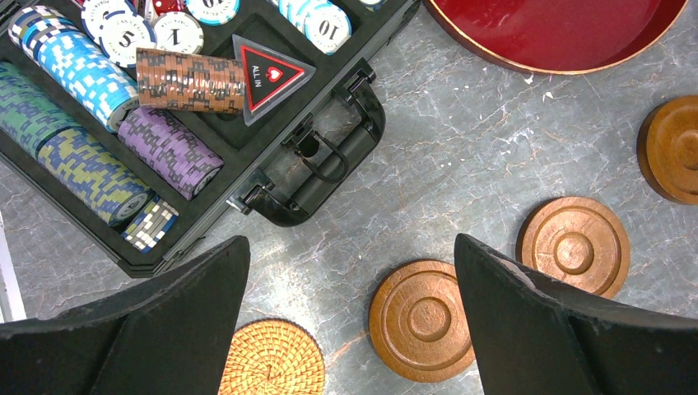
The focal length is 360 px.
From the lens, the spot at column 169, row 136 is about 253 mm away.
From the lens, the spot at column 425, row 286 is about 322 mm away.
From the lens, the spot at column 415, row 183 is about 335 mm away.
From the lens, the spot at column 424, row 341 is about 321 mm away.
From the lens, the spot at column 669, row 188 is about 344 mm away.
